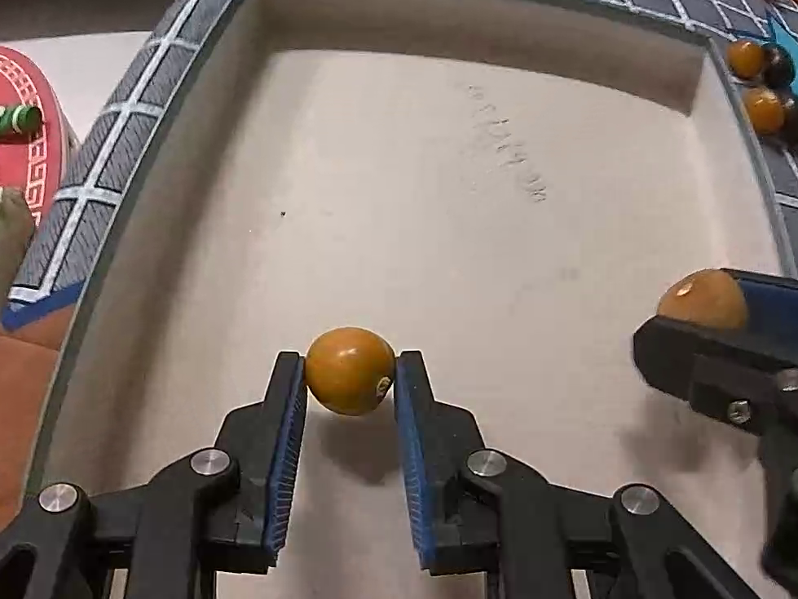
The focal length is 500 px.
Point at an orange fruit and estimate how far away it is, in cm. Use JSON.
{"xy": [347, 363], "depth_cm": 11.2}
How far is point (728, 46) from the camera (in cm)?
22.1
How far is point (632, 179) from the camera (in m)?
0.17
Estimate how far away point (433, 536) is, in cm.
7.0
